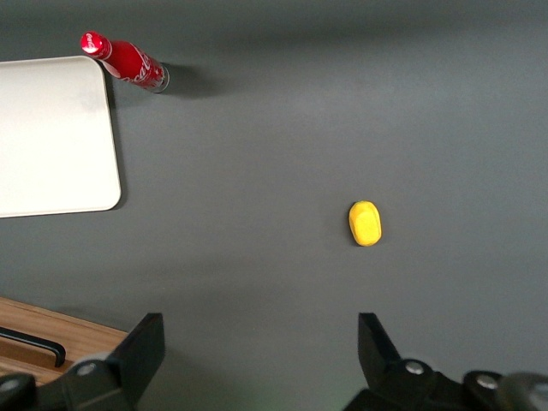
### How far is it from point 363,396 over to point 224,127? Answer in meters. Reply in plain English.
The estimated distance from point 224,127 to point 363,396 is 0.55 m.

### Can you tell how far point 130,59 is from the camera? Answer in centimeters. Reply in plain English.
From the lens, point 130,59 is about 44 cm away.

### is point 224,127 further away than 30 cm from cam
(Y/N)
Y

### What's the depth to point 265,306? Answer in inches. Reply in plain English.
Relative to the camera, point 265,306 sits at a depth of 25 in.

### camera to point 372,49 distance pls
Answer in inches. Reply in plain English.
Measured from the camera, point 372,49 is 22 in away.

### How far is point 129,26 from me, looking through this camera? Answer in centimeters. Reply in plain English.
The distance from the camera to point 129,26 is 56 cm.

